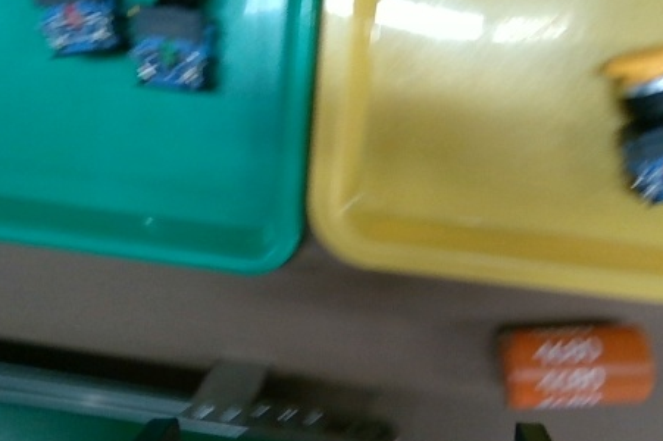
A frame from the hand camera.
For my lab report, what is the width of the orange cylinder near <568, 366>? 4.6 centimeters
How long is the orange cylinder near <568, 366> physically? 8.6 centimeters
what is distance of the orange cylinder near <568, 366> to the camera 32.2 centimeters
